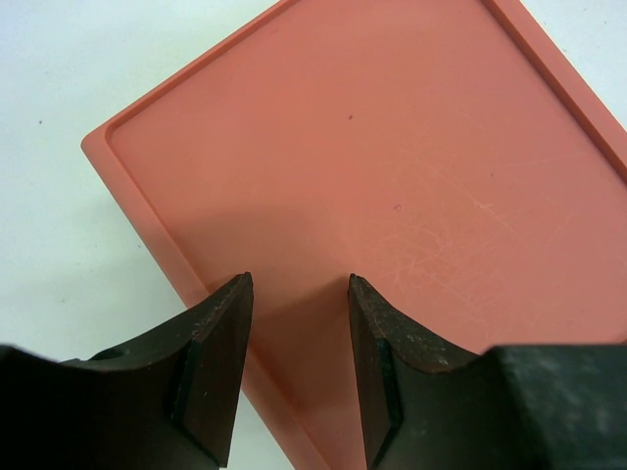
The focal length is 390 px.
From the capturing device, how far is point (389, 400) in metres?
0.07

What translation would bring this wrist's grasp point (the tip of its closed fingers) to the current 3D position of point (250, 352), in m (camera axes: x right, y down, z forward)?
(-0.020, 0.028, 0.003)

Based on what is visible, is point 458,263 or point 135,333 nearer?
point 458,263

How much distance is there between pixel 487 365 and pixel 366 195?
123 mm

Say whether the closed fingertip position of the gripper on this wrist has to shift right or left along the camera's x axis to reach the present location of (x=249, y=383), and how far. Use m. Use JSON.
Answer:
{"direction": "left", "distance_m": 0.020}

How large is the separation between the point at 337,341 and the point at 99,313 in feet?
0.76

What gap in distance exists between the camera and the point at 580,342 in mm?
153

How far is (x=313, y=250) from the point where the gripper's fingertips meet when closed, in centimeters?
1.6

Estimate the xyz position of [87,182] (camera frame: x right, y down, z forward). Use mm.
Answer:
(-186, -43, 308)

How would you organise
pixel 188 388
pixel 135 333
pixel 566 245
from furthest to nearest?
pixel 135 333, pixel 566 245, pixel 188 388

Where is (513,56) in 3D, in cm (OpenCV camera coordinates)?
(8.3, -7.6, 16.0)

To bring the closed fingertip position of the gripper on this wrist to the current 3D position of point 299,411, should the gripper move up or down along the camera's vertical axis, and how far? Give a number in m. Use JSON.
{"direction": "down", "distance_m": 0.051}

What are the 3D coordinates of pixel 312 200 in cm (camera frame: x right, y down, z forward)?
(-0.2, -1.4, 15.8)

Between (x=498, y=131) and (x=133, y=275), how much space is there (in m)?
0.27

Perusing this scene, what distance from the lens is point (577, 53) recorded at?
30.2 centimetres

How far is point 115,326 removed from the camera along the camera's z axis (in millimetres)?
299

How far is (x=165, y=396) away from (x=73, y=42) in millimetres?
362

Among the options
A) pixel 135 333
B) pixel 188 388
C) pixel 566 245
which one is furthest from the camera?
pixel 135 333

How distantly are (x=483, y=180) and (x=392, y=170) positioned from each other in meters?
0.04

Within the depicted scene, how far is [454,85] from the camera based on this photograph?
0.526 ft

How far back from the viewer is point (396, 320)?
97 mm

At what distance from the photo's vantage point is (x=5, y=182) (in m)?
0.31

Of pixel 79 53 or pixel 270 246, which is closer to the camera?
pixel 270 246

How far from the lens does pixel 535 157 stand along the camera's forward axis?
0.16 m

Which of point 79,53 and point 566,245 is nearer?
point 566,245

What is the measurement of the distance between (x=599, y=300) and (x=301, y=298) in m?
0.12

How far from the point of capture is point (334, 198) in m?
0.16
